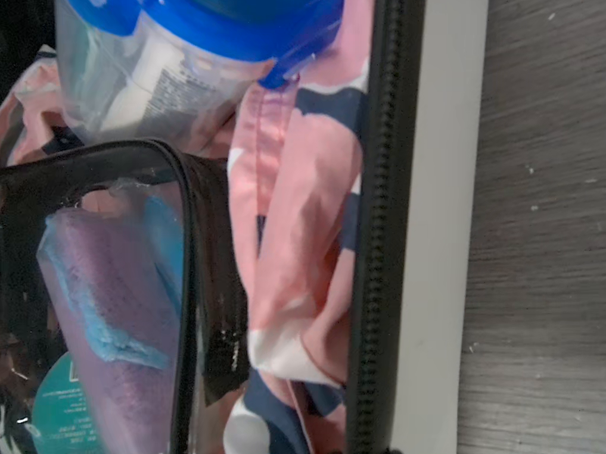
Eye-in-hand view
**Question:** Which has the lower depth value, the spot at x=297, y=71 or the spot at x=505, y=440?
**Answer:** spot at x=297, y=71

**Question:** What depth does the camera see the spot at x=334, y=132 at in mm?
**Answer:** 94

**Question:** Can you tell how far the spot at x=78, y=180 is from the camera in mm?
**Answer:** 187

